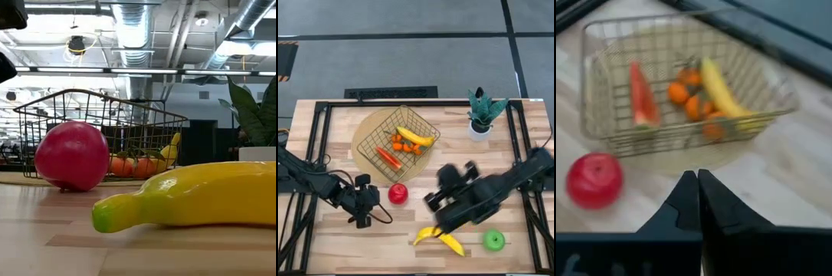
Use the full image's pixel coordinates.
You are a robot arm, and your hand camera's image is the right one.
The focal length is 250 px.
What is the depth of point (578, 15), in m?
0.577
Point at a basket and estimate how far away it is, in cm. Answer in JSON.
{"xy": [604, 91], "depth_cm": 48.0}
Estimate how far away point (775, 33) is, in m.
1.824
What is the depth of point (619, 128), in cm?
44.1
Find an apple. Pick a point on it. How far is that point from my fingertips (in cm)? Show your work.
Where the fingertips would meet: at (691, 181), depth ≈ 10.9 cm
Apple: at (594, 178), depth ≈ 32.6 cm
Ahead = object depth - fingertip depth = 32.6 - 10.9 = 21.7 cm
Right of the fingertips ≈ -10.6 cm
Down from the fingertips ≈ 3.4 cm
Total distance = √(ahead² + right² + down²) = √(21.7² + (-10.6)² + 3.4²) = 24.4 cm
